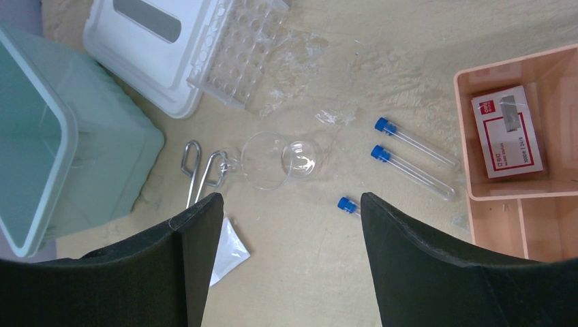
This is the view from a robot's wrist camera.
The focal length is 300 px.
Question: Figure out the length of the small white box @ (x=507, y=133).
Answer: About 6.9 cm.

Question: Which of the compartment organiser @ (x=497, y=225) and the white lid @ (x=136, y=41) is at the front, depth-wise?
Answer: The compartment organiser.

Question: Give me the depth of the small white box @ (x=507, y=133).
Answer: About 23.6 cm.

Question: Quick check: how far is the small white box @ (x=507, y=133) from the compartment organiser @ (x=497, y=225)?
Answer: About 7.7 cm.

